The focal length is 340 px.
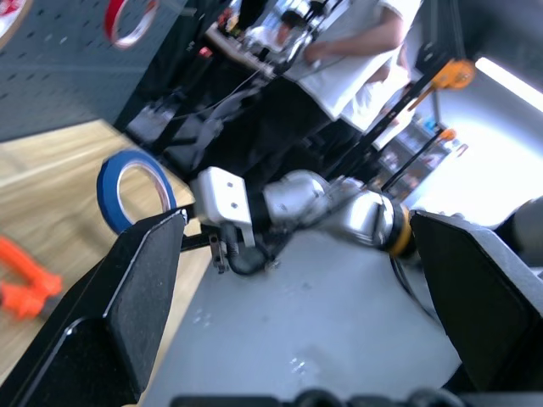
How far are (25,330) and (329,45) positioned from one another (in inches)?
46.22

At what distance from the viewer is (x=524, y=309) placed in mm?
61

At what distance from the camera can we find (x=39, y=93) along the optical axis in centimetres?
38.2

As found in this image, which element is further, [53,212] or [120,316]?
[53,212]

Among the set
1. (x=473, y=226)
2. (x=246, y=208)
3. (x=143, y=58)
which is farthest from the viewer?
(x=143, y=58)

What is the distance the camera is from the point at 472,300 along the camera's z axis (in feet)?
0.25

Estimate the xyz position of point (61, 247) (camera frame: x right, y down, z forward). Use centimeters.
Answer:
(-20.7, 4.2, 32.9)

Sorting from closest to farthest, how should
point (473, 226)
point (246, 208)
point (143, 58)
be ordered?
point (473, 226), point (246, 208), point (143, 58)

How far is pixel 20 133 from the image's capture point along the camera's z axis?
1.307 ft

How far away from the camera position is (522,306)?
0.06 m

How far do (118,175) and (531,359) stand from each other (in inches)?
13.78

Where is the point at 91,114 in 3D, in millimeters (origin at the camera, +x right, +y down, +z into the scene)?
(-284, -144, 527)

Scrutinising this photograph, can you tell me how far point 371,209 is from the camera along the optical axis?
0.36m

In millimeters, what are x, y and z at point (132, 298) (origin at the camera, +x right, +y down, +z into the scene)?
(-28, 19, 68)

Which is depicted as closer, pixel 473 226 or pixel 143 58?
pixel 473 226

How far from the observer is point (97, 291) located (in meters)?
0.06

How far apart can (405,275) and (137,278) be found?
387 mm

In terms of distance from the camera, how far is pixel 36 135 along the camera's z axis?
431 mm

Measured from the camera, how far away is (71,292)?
6.4cm

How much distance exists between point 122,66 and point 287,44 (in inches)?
48.74

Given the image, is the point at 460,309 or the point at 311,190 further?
the point at 311,190

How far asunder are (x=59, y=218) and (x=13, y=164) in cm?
8.5

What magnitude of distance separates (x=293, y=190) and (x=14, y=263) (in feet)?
0.86
